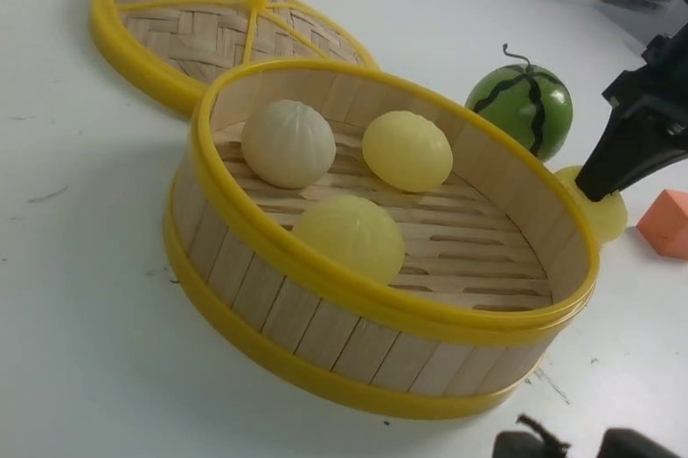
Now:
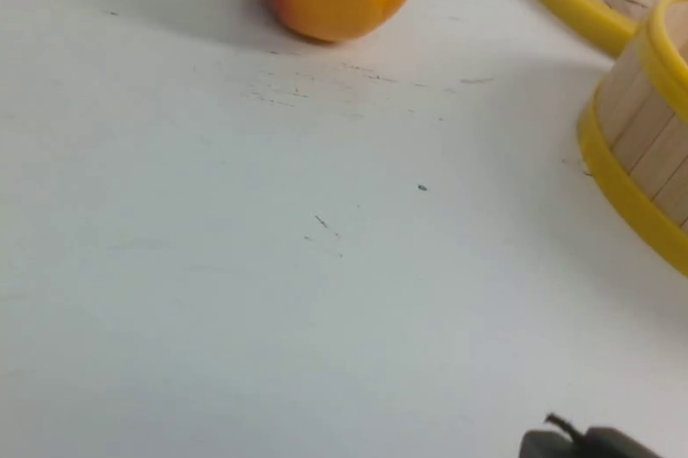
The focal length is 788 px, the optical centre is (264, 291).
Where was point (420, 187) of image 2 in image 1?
out of view
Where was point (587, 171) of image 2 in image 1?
[173, 279]
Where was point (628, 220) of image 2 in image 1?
[217, 328]
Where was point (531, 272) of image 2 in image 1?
[113, 435]
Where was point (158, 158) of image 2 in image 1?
out of view
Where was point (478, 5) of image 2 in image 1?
[49, 93]
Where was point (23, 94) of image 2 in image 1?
out of view
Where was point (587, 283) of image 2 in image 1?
[176, 426]
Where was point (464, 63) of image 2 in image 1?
[33, 175]
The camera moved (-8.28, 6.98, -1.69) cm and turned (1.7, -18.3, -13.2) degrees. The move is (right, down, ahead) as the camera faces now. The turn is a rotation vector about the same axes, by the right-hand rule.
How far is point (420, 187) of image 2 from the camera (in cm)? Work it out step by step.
Match in image 1: out of view, so can't triangulate
Depth ≈ 34.9 cm
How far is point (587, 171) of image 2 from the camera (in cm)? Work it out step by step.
Match in image 1: (173, 279)
Lens distortion: small
Corrected for the turn = (173, 279) rotated by (-1.7, 18.3, 13.2) degrees = (428, 311)
Shift in x = 428 - 587 = -159 px
Pixels from centre = 428 - 264 = 164 px
Depth = (focal length * move right - pixels from centre * move ahead) / shift = (788 * (-8.28) - 164 * (-1.69)) / (-159) = (-6524.64 - (-277.16)) / (-159) = -6247.48 / (-159) = 39.3 cm
